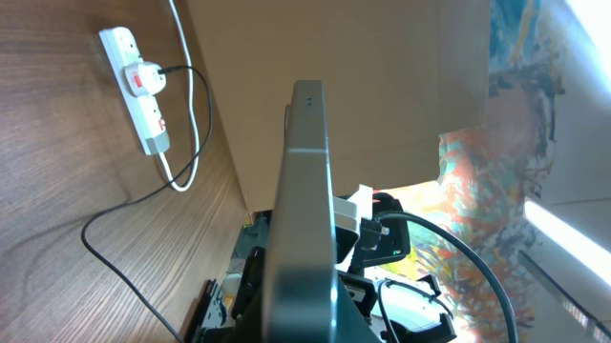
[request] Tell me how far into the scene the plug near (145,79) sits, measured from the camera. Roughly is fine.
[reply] The plug near (145,79) sits about 466 mm away.
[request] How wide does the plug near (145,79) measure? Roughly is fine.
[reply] It measures about 48 mm.
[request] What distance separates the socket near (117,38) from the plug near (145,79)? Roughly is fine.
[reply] The distance is about 70 mm.
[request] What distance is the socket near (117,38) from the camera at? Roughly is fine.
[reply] The socket near (117,38) sits about 456 mm away.
